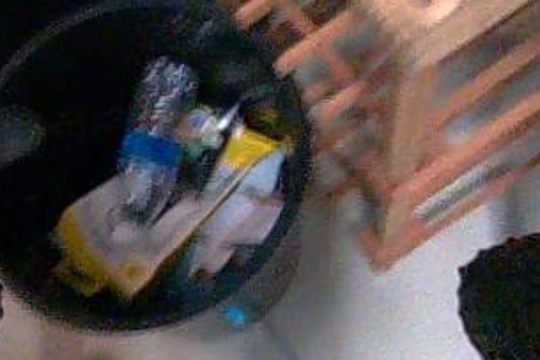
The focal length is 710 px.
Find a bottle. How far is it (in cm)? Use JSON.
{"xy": [162, 100], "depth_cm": 57.1}
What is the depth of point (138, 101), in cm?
57.9
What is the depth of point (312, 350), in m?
0.655
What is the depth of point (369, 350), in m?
0.644
